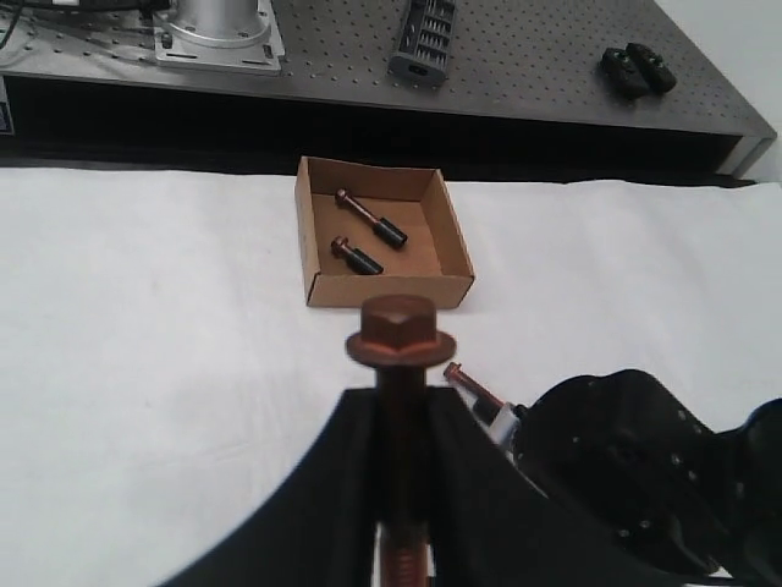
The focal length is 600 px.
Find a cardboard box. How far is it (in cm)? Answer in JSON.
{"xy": [408, 204], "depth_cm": 66.9}
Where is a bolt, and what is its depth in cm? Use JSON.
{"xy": [397, 343], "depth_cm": 10.5}
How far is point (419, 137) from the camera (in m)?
0.729
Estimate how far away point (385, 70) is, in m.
0.725
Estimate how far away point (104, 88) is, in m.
0.584
